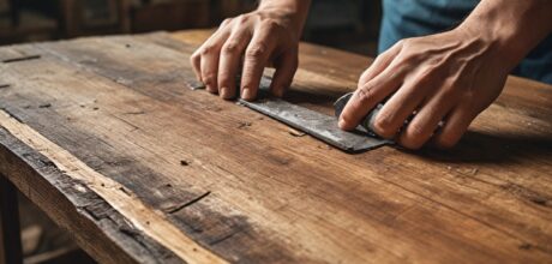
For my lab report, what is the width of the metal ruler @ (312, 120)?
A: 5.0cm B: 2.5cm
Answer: A
